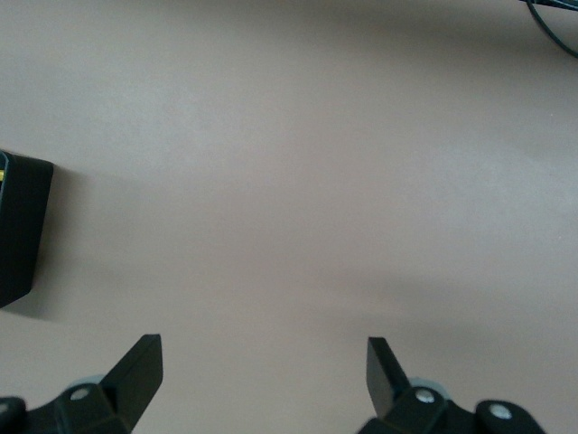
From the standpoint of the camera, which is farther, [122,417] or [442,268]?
[442,268]

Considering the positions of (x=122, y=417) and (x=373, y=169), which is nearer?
(x=122, y=417)

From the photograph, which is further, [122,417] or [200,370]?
[200,370]

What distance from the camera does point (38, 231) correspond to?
1.793 ft

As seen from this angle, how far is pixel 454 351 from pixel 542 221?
25.2cm

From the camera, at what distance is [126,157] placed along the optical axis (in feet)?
1.804

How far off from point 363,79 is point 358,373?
473 mm

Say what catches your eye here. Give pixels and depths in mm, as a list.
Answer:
- box [20,225]: 499 mm

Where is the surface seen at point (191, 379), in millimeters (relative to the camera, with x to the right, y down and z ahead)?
(-165, 267, 578)

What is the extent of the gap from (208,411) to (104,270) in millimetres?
291

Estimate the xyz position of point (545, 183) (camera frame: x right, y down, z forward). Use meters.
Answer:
(0.403, -0.054, 0.548)

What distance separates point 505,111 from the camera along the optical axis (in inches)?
21.24

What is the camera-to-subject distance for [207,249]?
561 millimetres

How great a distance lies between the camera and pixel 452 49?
0.533m

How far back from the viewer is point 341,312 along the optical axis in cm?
56.7

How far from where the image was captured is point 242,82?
21.23 inches

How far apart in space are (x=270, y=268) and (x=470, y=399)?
0.398m

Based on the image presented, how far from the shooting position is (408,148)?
1.789ft
